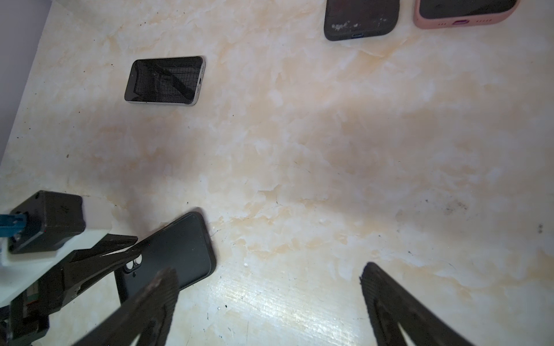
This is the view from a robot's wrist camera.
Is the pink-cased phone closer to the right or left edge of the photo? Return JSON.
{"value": "right"}
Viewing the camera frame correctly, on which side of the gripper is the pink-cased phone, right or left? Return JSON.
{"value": "right"}
